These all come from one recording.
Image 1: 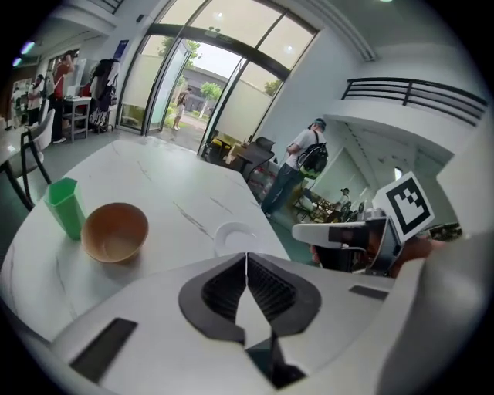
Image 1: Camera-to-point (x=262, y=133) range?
236 cm
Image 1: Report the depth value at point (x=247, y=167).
160 cm
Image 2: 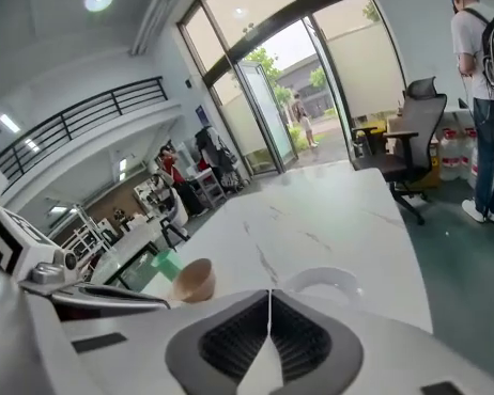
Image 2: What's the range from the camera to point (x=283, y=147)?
347 cm
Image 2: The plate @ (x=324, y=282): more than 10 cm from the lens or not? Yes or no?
yes
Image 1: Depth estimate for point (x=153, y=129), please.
227 cm
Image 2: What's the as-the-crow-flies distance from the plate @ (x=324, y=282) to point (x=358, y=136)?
237 cm
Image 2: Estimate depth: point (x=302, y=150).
361 cm
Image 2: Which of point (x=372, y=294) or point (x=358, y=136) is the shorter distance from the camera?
point (x=372, y=294)
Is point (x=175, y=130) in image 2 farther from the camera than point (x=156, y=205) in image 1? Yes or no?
yes
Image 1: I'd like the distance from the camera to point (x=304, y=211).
351 cm
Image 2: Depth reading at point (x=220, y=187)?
342 cm
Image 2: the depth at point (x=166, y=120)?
379 cm
